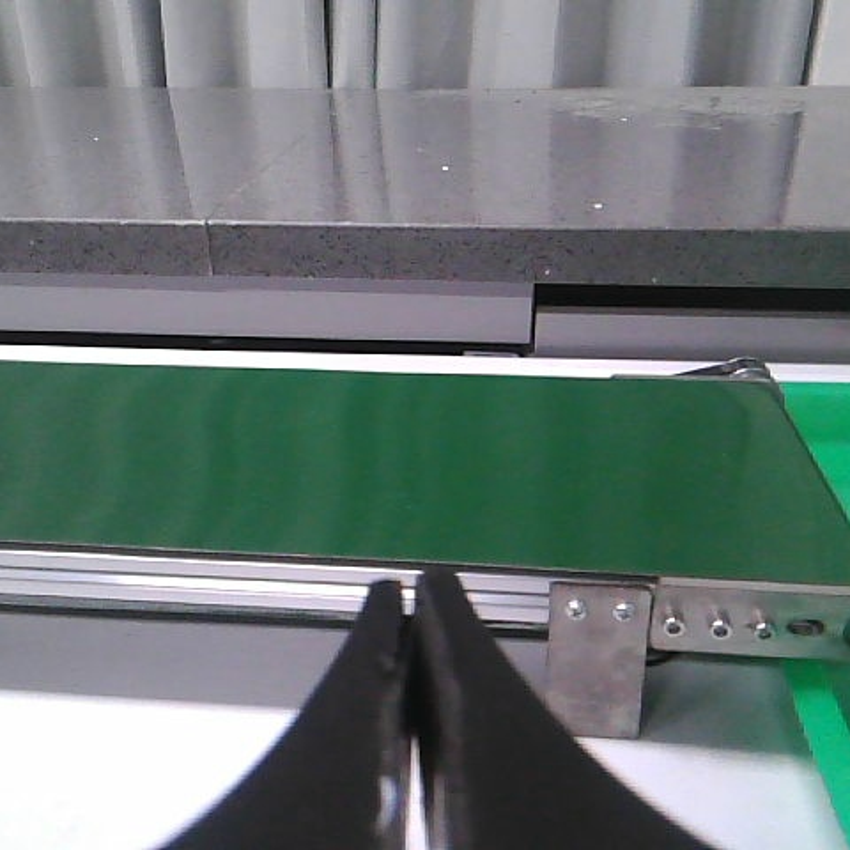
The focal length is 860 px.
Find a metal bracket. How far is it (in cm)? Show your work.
Pixel: (597, 647)
Opposite edges: (547, 656), (646, 664)
Apparent span = √((646 - 547)² + (664 - 656)²) = 99 px
True span ≈ 3.3 cm
Depth = focal length × true span / apparent span = 860 × 3.3 / 99 = 28.7 cm
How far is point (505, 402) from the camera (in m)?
0.393
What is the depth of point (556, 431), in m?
0.370
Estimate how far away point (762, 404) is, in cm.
38.5
